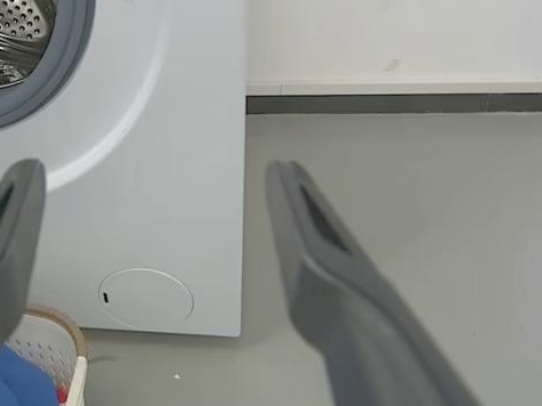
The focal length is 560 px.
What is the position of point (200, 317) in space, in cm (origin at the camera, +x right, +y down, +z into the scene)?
(-8.8, 13.9, 69.9)

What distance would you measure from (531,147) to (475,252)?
33.0 cm

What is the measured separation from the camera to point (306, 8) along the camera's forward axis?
1.066m

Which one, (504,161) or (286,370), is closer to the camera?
(286,370)

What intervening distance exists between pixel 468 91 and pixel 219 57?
0.834m

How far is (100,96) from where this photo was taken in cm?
51.3

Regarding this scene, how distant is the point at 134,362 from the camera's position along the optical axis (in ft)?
2.358

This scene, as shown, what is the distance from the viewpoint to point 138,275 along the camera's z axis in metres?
0.647

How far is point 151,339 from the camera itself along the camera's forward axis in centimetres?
74.5

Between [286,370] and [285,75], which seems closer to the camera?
[286,370]

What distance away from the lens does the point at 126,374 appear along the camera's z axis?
702 millimetres

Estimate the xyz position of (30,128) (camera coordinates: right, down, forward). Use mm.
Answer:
(-242, -74, 533)

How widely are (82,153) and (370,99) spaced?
0.770 metres

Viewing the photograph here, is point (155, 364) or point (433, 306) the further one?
point (433, 306)

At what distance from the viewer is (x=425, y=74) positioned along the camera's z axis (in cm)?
117.3

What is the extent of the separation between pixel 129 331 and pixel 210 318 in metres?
0.109

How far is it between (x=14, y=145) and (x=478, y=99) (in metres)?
0.958

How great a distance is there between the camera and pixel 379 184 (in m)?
1.035

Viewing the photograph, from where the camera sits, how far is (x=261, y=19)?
107.0 cm

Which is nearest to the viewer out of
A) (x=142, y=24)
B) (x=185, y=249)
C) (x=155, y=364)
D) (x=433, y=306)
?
(x=142, y=24)

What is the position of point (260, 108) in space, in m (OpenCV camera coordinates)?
(-0.024, -0.196, 1.185)

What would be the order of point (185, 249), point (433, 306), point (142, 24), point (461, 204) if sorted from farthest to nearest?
point (461, 204) → point (433, 306) → point (185, 249) → point (142, 24)

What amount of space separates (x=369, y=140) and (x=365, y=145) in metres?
0.018
